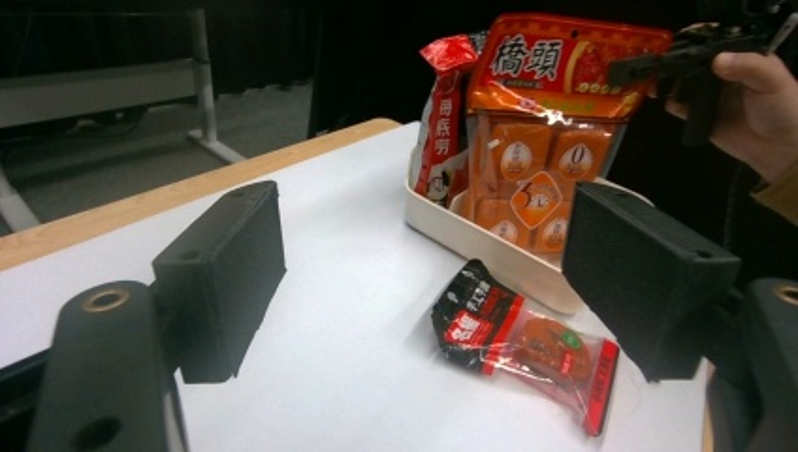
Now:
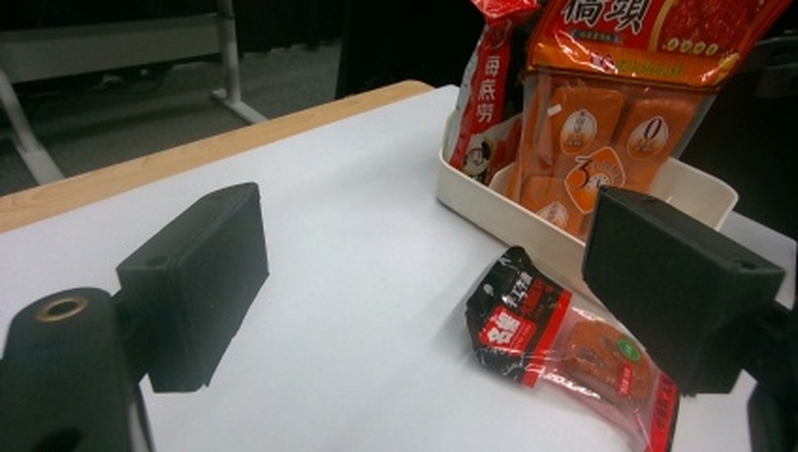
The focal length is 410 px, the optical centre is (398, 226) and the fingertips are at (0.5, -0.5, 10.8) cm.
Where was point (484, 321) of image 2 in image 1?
[448, 323]
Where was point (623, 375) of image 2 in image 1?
[565, 360]
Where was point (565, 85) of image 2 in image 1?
[501, 123]
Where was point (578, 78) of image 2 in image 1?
[511, 117]
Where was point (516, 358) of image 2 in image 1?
[476, 352]
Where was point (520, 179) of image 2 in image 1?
[473, 202]
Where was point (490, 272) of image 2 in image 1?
[453, 282]
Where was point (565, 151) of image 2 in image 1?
[507, 177]
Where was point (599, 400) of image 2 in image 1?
[548, 383]
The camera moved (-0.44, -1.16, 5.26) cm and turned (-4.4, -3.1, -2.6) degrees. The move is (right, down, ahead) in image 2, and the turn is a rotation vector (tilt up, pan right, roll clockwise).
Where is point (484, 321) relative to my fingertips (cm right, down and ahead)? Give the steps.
In image 1: (448, 323)
Lens distortion: small
Without the rotation = (448, 323) rotated by (4.4, 3.1, 2.6) degrees = (466, 294)
Disparity in y = 294 - 321 = -27 px
Pixels from centre = 294 - 226 = 68 px
Depth = (focal length * move down - pixels from centre * move ahead) / disparity = (410 * (-1.16) - 68 * 5.26) / (-27) = (-475.6 - 357.68) / (-27) = -833.28 / (-27) = 30.9 cm
Right of the camera = (x - centre x) * depth / focal length = (484 - 398) * 30.9 / 410 = 6.5 cm
Down from the camera = (y - centre y) * depth / focal length = (321 - 226) * 30.9 / 410 = 7.2 cm
From the fingertips = (right, down, depth) - fingertips = (6.5, 7.2, 30.9) - (0.5, -0.5, 10.8) = (6.0, 7.7, 20.1) cm
Between the fingers? no
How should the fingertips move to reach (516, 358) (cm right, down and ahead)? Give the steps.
In image 1: (476, 352)
Lens distortion: small
Without the rotation = (476, 352) rotated by (4.4, 3.1, 2.6) degrees = (492, 323)
Disparity in y = 323 - 358 = -35 px
Pixels from centre = 323 - 226 = 97 px
Depth = (focal length * move down - pixels from centre * move ahead) / disparity = (410 * (-1.16) - 97 * 5.26) / (-35) = (-475.6 - 510.22) / (-35) = -985.82 / (-35) = 28.2 cm
Right of the camera = (x - centre x) * depth / focal length = (516 - 398) * 28.2 / 410 = 8.1 cm
Down from the camera = (y - centre y) * depth / focal length = (358 - 226) * 28.2 / 410 = 9.1 cm
From the fingertips = (right, down, depth) - fingertips = (8.1, 9.1, 28.2) - (0.5, -0.5, 10.8) = (7.6, 9.6, 17.4) cm
Between the fingers? no
